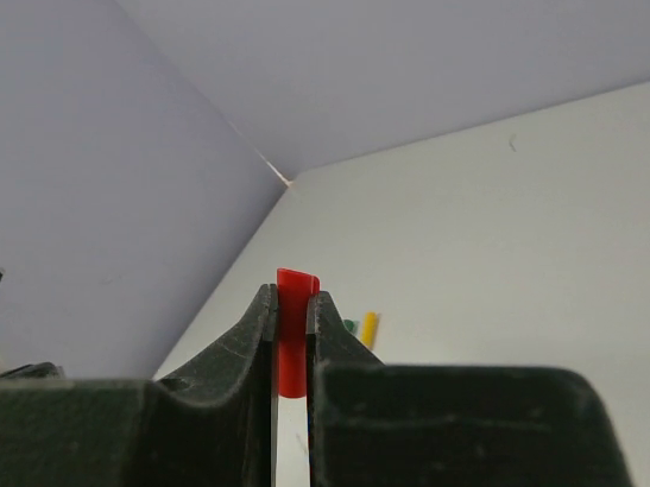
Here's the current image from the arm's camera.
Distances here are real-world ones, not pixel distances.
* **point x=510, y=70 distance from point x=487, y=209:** 18 centimetres
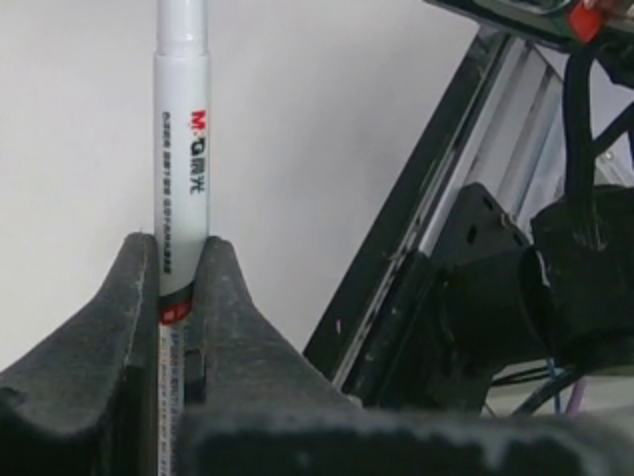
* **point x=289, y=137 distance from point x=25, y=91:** 16 centimetres
